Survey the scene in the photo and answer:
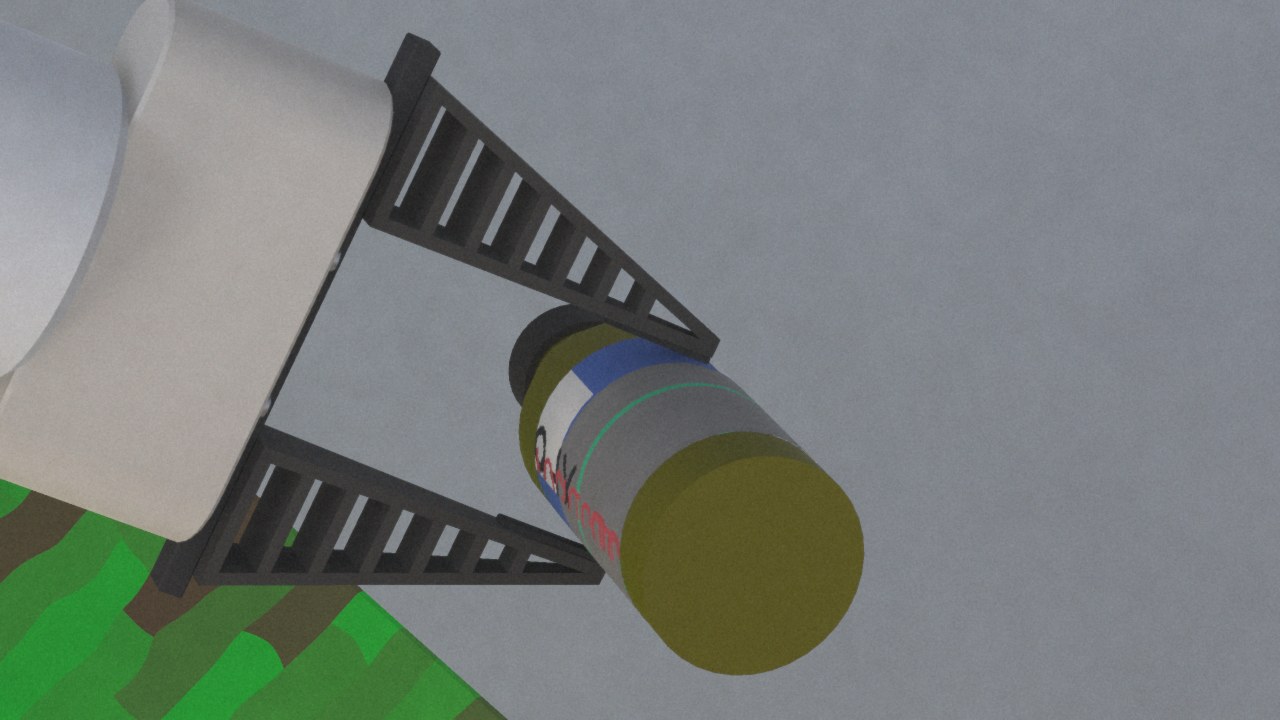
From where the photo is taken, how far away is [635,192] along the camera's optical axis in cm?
211.3

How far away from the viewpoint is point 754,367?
2.076m

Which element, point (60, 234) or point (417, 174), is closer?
point (60, 234)

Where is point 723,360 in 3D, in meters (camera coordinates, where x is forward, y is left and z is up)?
(2.078, -0.042, 0.000)

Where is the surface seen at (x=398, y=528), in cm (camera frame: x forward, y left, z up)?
(204.5, 12.0, -8.3)

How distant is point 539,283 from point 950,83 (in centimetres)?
128.3

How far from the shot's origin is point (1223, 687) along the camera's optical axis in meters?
2.011

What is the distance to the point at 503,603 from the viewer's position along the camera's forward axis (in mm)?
2030

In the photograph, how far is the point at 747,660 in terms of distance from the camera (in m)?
0.849

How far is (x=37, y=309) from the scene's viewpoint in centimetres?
81.0

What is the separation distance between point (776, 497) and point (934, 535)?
1.210 m

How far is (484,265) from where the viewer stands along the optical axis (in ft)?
2.836

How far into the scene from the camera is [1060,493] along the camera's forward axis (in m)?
2.050

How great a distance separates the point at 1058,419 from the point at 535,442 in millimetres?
1185

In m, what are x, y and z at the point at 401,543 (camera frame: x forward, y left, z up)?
(0.893, 0.052, -0.040)

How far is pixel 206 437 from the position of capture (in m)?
0.848

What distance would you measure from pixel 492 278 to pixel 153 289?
1.262 m

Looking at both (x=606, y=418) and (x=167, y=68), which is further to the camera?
(x=606, y=418)

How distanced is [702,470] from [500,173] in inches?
3.07

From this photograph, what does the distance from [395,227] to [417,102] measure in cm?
2.6
